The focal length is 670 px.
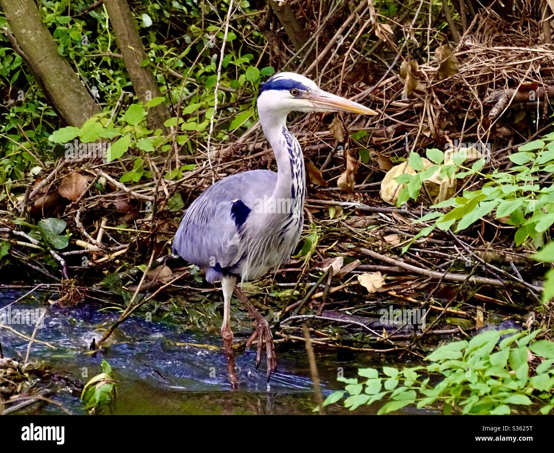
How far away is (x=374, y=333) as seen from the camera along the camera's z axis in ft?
14.1

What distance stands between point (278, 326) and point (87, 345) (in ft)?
4.12

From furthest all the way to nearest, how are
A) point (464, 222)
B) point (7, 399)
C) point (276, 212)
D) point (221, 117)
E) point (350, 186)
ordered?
point (221, 117), point (350, 186), point (276, 212), point (7, 399), point (464, 222)

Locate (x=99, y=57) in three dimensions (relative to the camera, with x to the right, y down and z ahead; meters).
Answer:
(-1.88, -1.80, 7.13)

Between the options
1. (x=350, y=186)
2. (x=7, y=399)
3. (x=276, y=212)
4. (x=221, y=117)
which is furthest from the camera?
(x=221, y=117)

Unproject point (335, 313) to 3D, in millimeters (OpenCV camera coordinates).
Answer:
(399, 598, 4617)

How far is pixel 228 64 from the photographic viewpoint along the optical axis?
692cm

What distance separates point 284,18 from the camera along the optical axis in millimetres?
5949

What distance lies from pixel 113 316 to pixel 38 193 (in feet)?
4.64

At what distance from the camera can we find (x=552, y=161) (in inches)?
129

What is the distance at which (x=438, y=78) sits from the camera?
533cm

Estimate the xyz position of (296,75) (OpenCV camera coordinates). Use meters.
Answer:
(0.12, -0.91, 4.05)

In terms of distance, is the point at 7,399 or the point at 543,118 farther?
the point at 543,118

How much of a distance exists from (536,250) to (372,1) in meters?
2.49

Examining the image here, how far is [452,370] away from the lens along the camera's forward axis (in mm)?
2578

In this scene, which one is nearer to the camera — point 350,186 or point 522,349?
point 522,349

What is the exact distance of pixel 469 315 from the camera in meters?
4.48

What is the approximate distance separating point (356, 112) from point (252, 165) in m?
1.88

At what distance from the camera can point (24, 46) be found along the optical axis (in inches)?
229

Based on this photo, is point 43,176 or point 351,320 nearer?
point 351,320

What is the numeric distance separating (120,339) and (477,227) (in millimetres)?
2715

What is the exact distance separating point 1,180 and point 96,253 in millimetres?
1344

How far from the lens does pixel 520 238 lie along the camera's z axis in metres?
2.76
